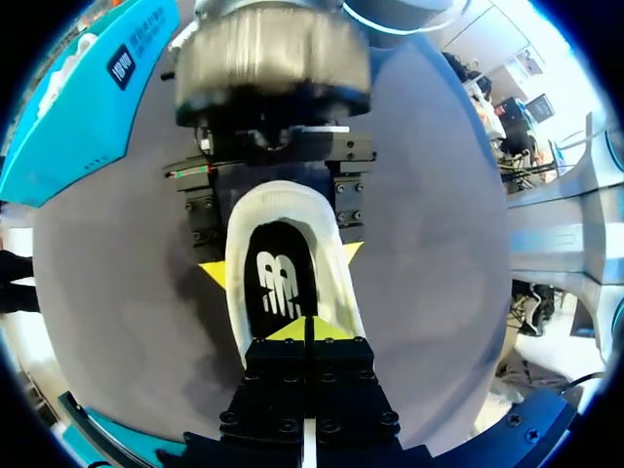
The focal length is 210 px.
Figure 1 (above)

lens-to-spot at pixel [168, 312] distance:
16.4cm
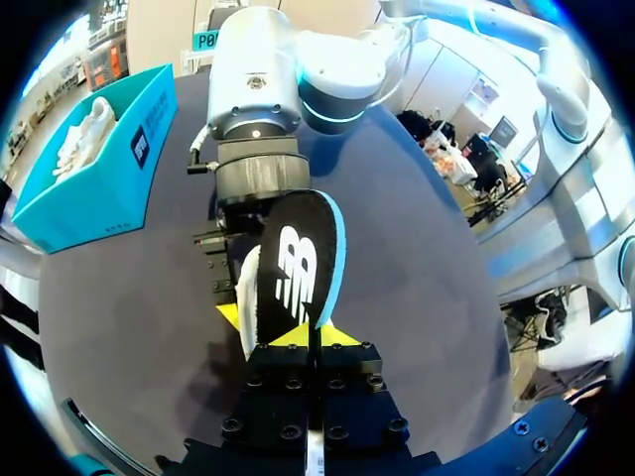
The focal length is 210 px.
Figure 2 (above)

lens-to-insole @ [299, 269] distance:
11.4cm
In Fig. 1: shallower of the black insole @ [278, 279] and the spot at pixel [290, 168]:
the black insole @ [278, 279]
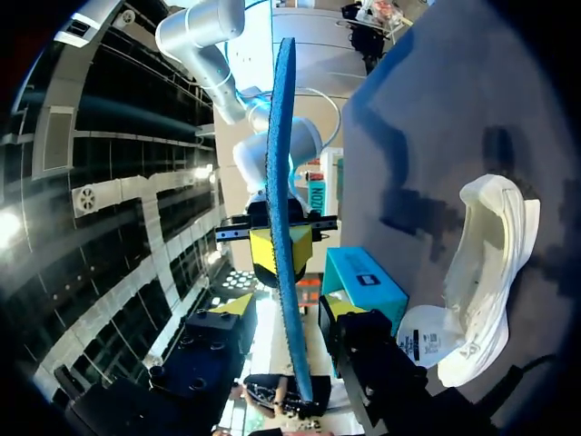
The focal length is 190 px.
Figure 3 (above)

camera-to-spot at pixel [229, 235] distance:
20.3cm
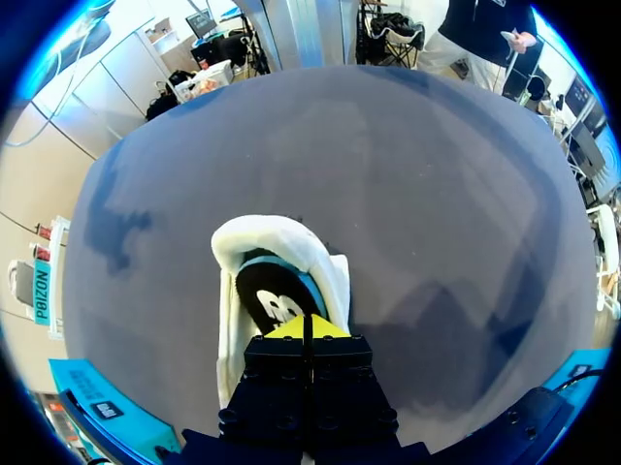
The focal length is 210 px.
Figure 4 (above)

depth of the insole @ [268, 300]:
10.8cm
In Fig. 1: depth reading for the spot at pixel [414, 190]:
22.5cm
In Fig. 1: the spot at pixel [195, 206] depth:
11.4cm
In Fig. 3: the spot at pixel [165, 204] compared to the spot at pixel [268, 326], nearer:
the spot at pixel [165, 204]
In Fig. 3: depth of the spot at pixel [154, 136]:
392.7cm
